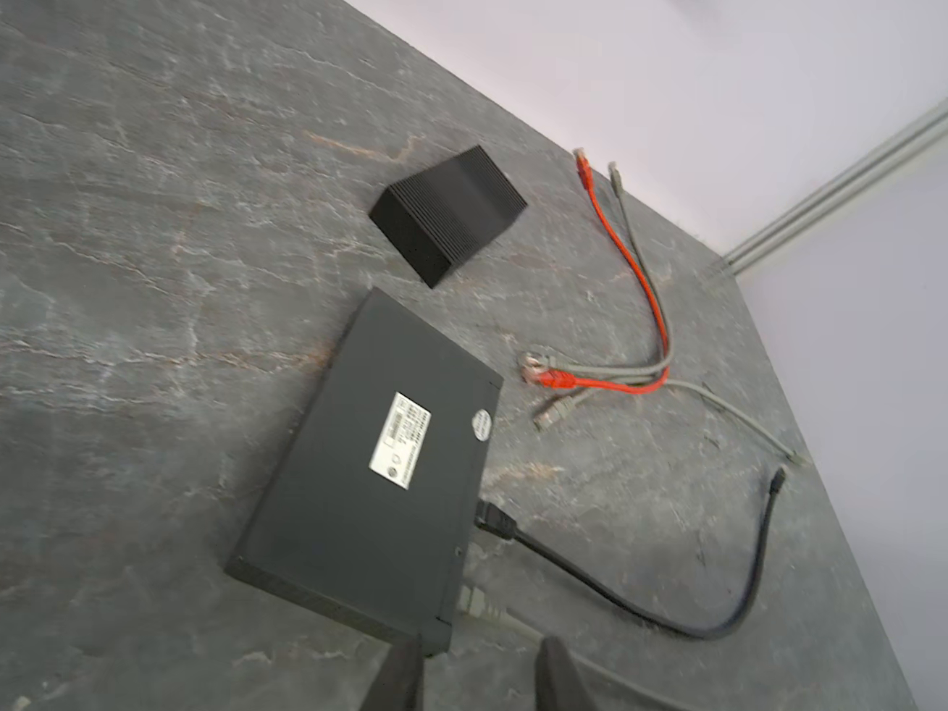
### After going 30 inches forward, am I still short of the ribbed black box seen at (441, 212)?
No

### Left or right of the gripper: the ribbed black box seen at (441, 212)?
Left

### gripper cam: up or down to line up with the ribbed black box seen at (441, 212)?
Up

